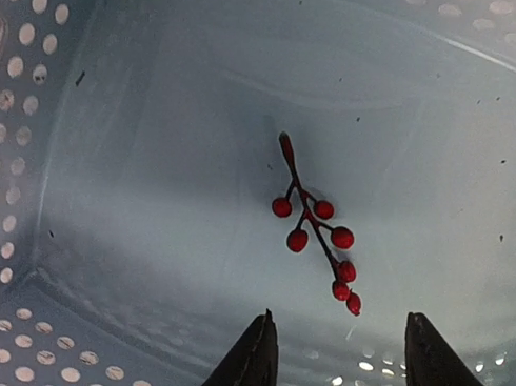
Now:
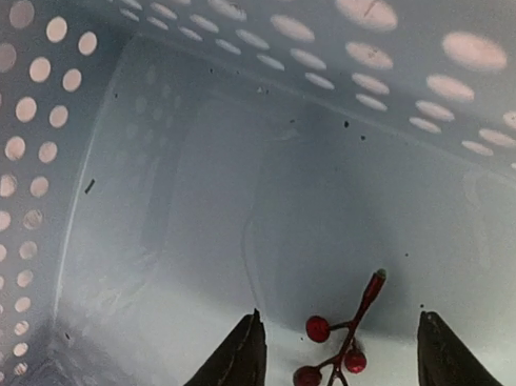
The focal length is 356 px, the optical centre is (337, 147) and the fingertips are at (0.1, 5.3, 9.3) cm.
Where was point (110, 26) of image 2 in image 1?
out of view
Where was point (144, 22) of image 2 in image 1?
out of view
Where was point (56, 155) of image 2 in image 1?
[56, 48]
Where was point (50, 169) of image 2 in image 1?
[50, 59]
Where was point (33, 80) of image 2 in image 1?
out of view
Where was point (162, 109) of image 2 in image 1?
[139, 22]
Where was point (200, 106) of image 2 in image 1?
[171, 13]
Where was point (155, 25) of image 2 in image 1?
out of view
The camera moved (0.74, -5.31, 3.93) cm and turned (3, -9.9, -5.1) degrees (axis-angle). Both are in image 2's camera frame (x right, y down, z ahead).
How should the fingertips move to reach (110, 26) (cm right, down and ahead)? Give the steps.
In image 1: out of view, so can't triangulate
Estimated depth: about 11.3 cm
Right of the camera: about -8.8 cm
Down from the camera: about -4.7 cm
Offset = (right, down, depth) - fingertips = (-8.8, -4.7, 11.3) - (0.1, 5.3, 9.3) = (-8.9, -10.0, 2.0) cm
Is that point where the fingertips would close? no
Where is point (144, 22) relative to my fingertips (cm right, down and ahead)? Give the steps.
In image 1: out of view, so can't triangulate
Estimated depth: about 10.7 cm
Right of the camera: about -6.8 cm
Down from the camera: about -4.4 cm
Offset = (right, down, depth) - fingertips = (-6.8, -4.4, 10.7) - (0.1, 5.3, 9.3) = (-6.9, -9.7, 1.4) cm
Is that point where the fingertips would close? no
